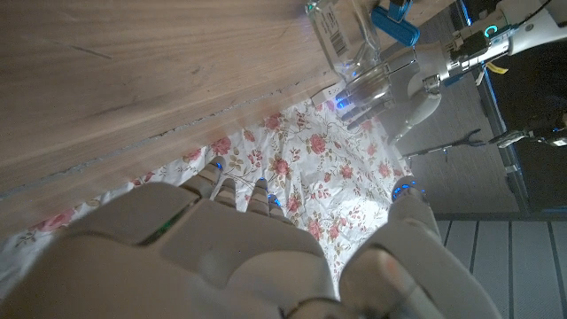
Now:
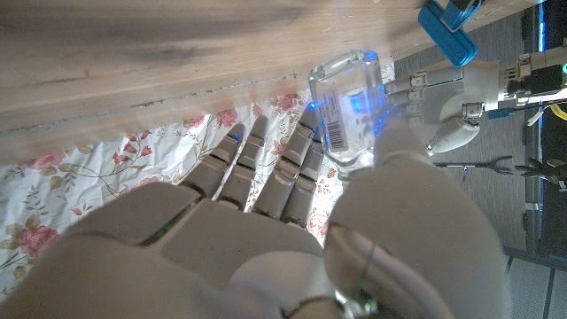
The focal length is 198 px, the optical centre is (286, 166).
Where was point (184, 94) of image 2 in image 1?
[192, 119]
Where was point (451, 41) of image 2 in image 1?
[399, 29]
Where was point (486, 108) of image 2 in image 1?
[441, 78]
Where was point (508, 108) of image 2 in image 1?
[458, 74]
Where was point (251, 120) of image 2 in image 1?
[244, 143]
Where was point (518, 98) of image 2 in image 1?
[461, 63]
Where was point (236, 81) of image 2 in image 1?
[234, 101]
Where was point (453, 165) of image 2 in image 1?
[433, 149]
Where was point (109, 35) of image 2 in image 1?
[161, 60]
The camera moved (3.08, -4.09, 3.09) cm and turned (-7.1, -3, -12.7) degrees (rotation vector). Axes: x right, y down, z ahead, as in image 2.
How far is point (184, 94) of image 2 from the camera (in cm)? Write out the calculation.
In image 1: (192, 119)
Lens distortion: small
With the camera's turn undone = (192, 119) rotated by (7.1, 3, 12.7) degrees = (216, 75)
Disparity in x = 216 - 184 = 32 px
Pixels from centre = 216 - 286 = -70 px
Depth = (focal length * move right - pixels from centre * move ahead) / disparity = (198 * 3.08 - (-70) * 3.09) / 32 = (609.84 - (-216.3)) / 32 = 826.14 / 32 = 25.8 cm
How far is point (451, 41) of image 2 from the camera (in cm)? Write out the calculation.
In image 1: (399, 29)
Lens distortion: small, but non-square pixels can throw off triangulation
Depth ~ 19.5 cm
